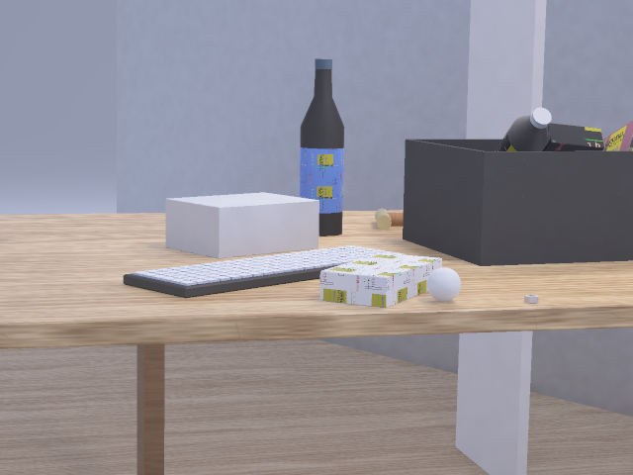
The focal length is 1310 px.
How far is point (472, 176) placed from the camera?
1.961m

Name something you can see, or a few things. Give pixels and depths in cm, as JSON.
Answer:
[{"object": "box", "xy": [241, 225], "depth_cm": 198.6}, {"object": "keyboard", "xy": [245, 272], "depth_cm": 174.1}]

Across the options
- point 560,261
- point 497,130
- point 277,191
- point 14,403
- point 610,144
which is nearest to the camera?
point 560,261

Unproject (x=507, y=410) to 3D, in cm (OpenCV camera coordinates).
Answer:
(55.8, 50.4, 381.3)

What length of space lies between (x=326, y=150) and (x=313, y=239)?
0.208 metres

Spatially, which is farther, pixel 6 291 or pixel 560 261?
pixel 560 261

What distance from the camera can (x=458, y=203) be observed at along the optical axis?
2.010 meters

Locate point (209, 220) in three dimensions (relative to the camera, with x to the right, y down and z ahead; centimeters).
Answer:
(-16.2, -2.6, 197.6)

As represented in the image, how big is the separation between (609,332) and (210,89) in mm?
2448

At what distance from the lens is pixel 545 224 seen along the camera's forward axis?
1969 millimetres

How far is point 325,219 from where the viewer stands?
223.9 cm

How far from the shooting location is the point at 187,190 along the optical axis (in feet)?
21.202

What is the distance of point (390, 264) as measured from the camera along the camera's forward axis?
1692 millimetres

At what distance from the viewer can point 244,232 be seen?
199.1 centimetres

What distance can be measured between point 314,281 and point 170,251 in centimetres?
33.6

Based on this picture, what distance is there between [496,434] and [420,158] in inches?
76.32

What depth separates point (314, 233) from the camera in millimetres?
2082

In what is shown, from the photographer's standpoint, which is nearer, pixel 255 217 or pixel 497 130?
pixel 255 217
